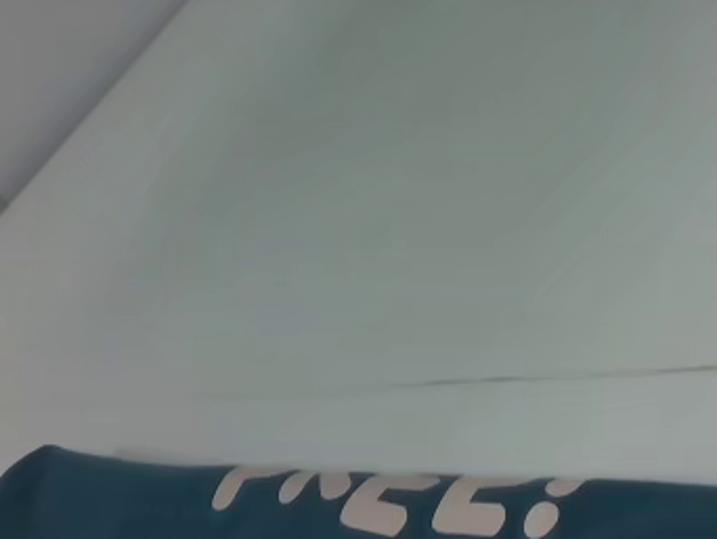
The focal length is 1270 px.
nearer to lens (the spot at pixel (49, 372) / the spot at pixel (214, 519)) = spot at pixel (214, 519)
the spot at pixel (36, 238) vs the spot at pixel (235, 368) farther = spot at pixel (36, 238)
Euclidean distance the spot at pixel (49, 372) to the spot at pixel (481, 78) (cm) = 30.9
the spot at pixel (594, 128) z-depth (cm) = 62.4
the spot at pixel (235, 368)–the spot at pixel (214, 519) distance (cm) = 10.8
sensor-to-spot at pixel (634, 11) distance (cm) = 69.3
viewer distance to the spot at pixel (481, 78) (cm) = 73.7
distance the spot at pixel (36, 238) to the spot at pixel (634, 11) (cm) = 48.5
